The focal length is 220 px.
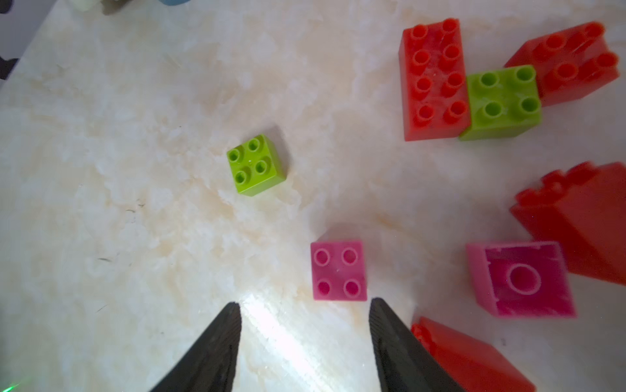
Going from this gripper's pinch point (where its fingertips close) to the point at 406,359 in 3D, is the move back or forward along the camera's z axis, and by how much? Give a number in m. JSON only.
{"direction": "back", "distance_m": 0.031}

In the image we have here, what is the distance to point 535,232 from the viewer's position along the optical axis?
0.12m

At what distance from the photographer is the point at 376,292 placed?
5.58 inches

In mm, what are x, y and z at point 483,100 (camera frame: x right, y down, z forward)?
(101, -46, 123)

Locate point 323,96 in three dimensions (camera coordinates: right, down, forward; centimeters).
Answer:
(1.5, -6.6, 16.9)

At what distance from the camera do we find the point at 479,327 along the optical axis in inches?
4.95

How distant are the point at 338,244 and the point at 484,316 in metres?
0.09

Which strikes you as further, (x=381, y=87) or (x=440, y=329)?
(x=381, y=87)

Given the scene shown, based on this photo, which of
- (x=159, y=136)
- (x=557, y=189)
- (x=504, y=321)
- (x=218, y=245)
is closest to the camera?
(x=557, y=189)

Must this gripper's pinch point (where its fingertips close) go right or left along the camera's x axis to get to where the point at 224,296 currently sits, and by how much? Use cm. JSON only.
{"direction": "left", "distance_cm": 6.2}

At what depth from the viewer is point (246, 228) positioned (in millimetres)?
170

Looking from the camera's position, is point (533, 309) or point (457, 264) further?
point (457, 264)

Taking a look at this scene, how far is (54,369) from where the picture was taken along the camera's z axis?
19.9 cm

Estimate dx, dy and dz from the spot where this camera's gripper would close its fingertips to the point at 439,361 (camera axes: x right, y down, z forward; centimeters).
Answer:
(6.3, 2.5, 0.8)

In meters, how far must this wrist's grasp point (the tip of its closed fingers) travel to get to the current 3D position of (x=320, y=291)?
0.04

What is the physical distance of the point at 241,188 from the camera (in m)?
0.15

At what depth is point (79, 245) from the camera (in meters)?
0.21

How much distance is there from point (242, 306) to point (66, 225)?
0.680ft

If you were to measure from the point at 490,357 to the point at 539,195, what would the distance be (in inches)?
3.08

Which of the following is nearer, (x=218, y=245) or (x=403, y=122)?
(x=403, y=122)

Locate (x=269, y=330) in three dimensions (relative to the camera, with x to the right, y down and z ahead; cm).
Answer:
(-2.5, 9.3, 15.5)

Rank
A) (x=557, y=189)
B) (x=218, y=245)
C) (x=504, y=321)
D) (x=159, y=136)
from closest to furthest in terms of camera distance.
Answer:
1. (x=557, y=189)
2. (x=504, y=321)
3. (x=218, y=245)
4. (x=159, y=136)

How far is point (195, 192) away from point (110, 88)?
158 mm

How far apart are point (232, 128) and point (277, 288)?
12.5 cm

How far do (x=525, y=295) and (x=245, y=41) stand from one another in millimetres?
250

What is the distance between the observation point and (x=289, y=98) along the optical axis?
17.6 centimetres

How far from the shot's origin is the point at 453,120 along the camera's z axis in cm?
12.5
